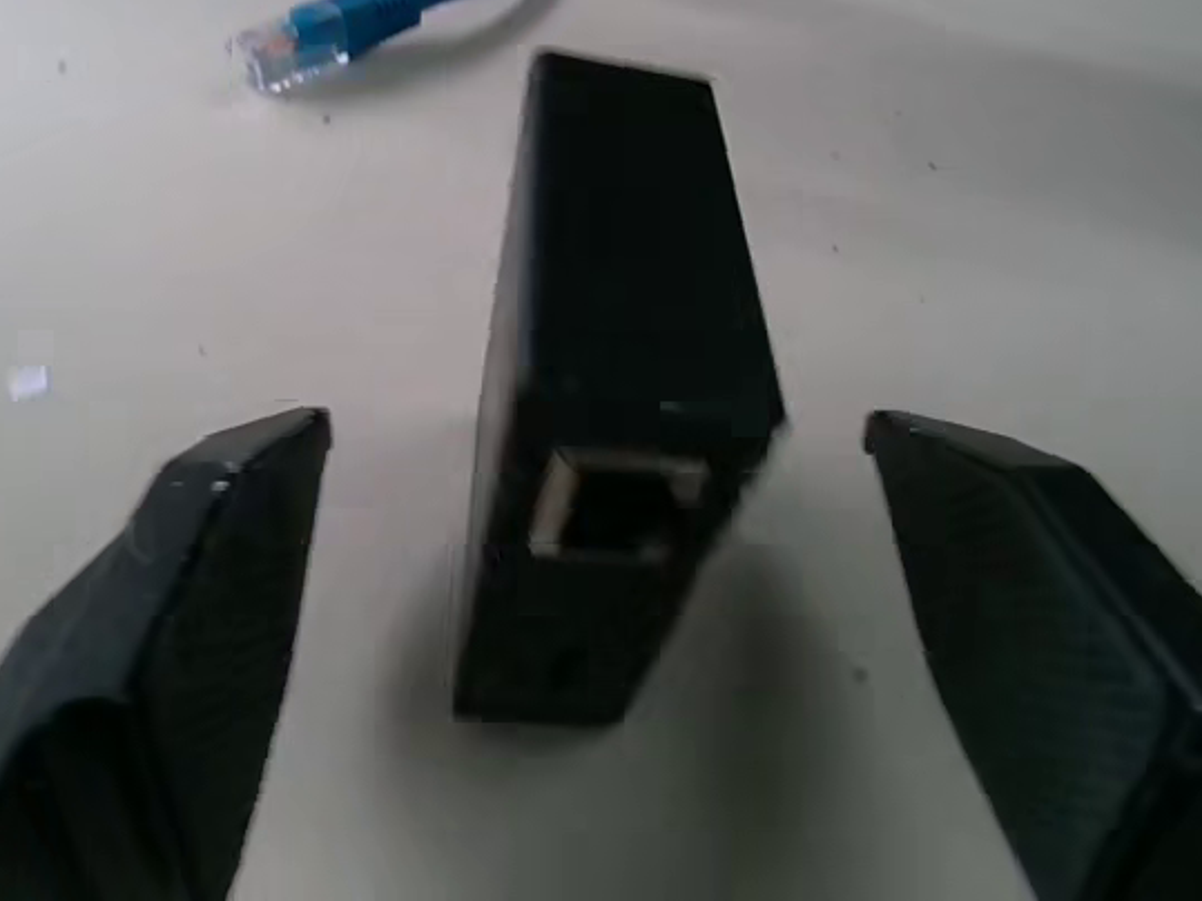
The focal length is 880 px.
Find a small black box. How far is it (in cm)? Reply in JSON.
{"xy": [618, 391], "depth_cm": 7.5}
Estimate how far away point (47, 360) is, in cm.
14.0
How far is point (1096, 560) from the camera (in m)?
0.07
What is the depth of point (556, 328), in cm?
7.8
